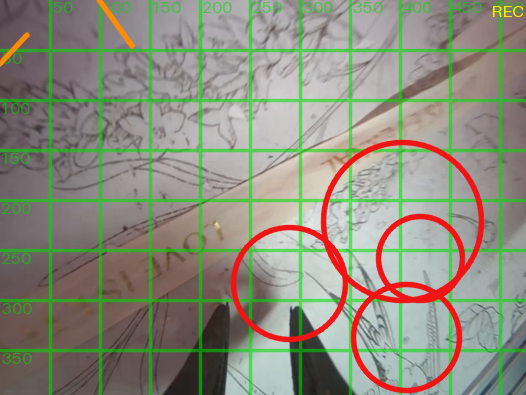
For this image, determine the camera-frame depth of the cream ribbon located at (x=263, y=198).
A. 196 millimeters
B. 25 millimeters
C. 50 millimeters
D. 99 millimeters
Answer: D
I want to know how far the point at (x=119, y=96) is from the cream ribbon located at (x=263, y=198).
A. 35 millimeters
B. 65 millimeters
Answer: B
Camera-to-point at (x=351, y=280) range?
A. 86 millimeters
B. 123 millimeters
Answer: B
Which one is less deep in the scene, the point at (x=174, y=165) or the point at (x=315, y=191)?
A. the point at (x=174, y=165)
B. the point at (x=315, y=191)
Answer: A
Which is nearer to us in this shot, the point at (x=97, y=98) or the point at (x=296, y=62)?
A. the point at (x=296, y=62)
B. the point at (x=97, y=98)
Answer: B
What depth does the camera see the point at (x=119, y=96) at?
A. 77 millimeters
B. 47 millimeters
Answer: A
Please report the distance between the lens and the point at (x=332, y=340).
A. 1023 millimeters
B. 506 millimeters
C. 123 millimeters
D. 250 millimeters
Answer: C
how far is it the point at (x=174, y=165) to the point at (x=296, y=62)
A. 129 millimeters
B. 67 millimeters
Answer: B
